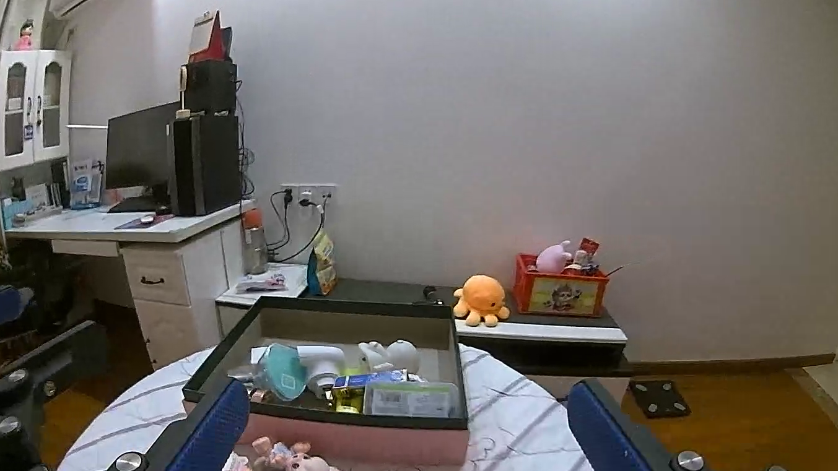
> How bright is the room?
The room is fairly dim, with soft, uneven light on the wall.
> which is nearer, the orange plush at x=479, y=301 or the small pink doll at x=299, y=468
small pink doll
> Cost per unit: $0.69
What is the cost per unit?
$0.69 per unit
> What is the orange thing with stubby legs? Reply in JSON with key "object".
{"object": "octopus plush toy"}
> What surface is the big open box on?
A white marble-patterned table
